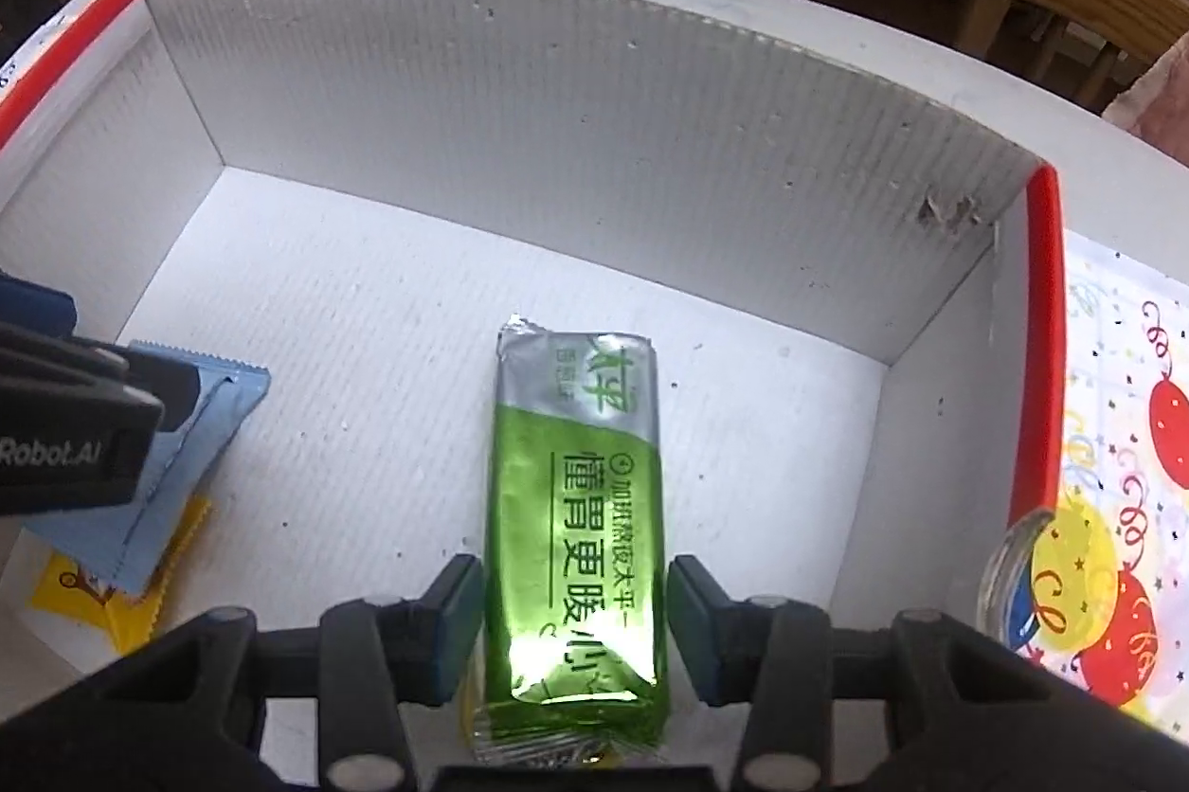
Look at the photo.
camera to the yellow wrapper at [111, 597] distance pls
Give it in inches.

Roughly 6.7 in

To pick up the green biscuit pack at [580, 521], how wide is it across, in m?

Roughly 0.044 m

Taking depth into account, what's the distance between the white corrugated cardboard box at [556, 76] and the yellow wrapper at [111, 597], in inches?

Roughly 7.7 in

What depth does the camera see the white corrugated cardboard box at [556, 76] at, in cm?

Roughly 17.2 cm

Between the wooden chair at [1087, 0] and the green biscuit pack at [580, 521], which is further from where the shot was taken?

The wooden chair

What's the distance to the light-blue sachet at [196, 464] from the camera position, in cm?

Roughly 18.9 cm

